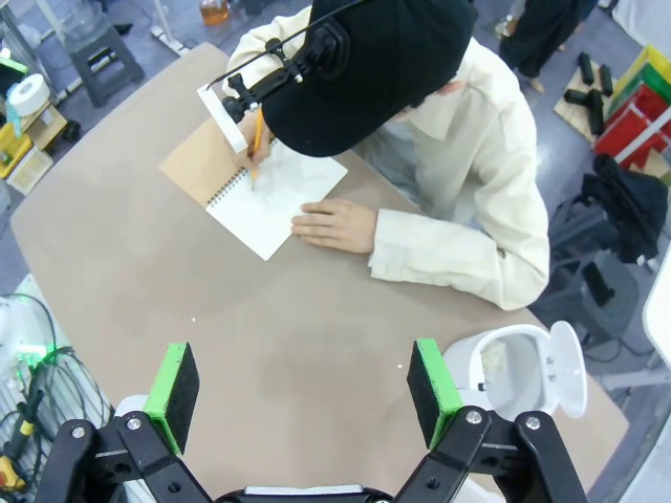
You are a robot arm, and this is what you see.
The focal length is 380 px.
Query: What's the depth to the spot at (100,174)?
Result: I'd say 63.1 centimeters.
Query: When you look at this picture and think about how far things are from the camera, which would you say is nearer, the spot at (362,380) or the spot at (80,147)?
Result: The spot at (362,380) is closest.
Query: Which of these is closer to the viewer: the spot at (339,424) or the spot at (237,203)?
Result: The spot at (339,424) is closer to the camera.
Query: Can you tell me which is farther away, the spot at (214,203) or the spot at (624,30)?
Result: The spot at (624,30) is farther.
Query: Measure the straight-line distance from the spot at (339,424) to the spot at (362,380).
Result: Estimated: 7.5 centimeters.
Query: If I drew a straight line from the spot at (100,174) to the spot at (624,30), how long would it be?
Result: Looks like 383.7 centimeters.
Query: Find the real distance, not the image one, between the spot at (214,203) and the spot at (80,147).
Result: Looks like 36.2 centimeters.
